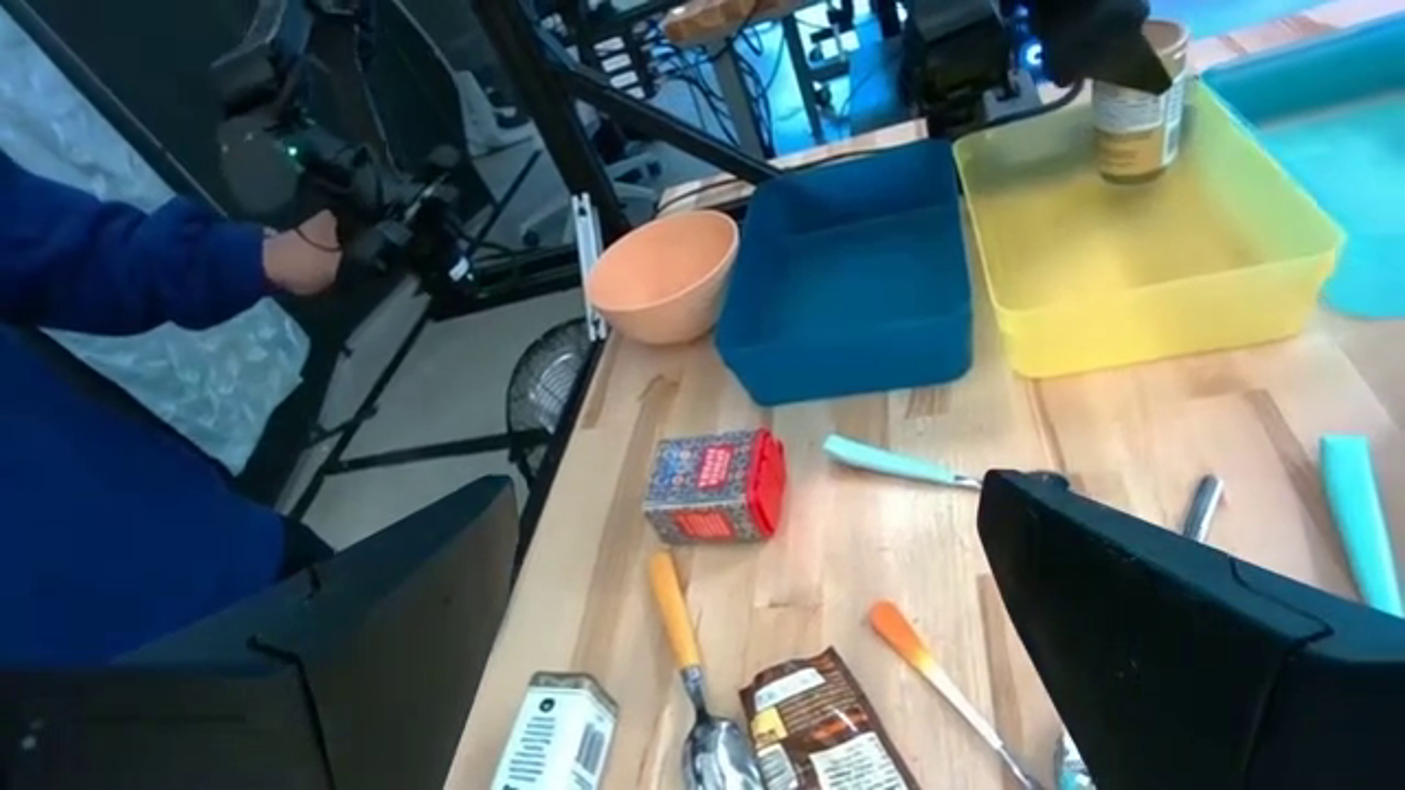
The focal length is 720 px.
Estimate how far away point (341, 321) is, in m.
3.04
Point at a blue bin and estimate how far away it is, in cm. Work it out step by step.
Location: (846, 310)
Endpoints: (729, 289), (964, 257)
Apparent size = sqrt((964 - 729)**2 + (289 - 257)**2) = 237 px
Physical size ~ 20.6 cm
Depth = focal length * physical size / apparent size = 720 * 20.6 / 237 = 62.6 cm
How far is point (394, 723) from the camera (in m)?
0.07
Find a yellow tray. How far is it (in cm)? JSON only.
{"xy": [1237, 242], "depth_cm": 50.4}
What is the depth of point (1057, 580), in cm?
9.4
